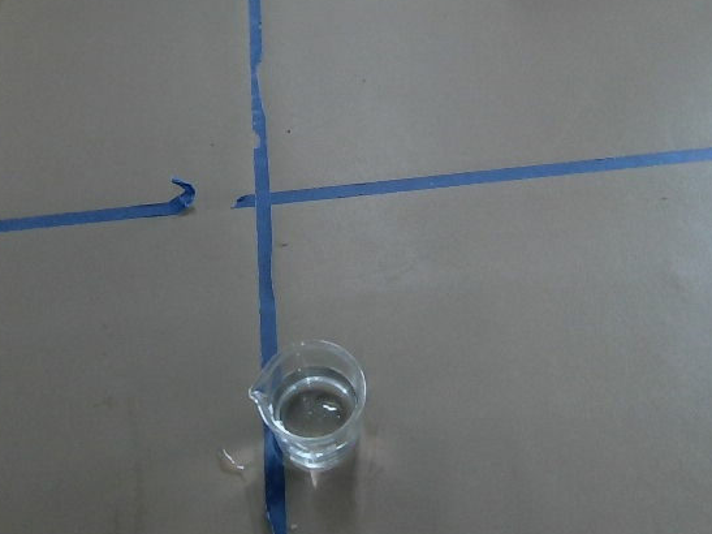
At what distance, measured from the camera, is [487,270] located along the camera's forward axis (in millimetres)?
373

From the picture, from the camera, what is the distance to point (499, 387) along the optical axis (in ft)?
1.103

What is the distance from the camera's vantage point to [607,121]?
0.435 meters

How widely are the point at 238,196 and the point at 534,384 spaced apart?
8.66 inches

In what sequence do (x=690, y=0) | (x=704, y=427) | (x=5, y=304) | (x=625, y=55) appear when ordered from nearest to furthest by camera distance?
(x=704, y=427) < (x=5, y=304) < (x=625, y=55) < (x=690, y=0)

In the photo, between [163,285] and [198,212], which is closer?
[163,285]

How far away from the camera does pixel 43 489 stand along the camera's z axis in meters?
0.307

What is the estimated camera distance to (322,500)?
305 mm

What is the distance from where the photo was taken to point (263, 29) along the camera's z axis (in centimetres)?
48.4

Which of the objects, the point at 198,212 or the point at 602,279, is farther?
the point at 198,212

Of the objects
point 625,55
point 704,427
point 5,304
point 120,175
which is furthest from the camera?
point 625,55

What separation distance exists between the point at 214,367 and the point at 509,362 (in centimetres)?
16.8

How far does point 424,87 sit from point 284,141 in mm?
114

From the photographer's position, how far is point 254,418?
32.6 cm

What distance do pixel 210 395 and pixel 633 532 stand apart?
22.8 centimetres

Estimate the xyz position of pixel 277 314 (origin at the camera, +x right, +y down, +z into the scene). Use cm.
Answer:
(-4.7, 2.8, 35.8)

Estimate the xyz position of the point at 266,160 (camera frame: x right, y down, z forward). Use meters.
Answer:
(-0.063, -0.074, 0.417)

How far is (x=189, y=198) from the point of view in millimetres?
397

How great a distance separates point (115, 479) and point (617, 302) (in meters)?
0.300

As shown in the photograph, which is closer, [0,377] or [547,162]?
[0,377]

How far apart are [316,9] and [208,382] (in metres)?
0.324

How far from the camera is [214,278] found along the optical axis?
37.0cm

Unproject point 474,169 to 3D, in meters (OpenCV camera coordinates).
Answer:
(0.080, -0.066, 0.413)
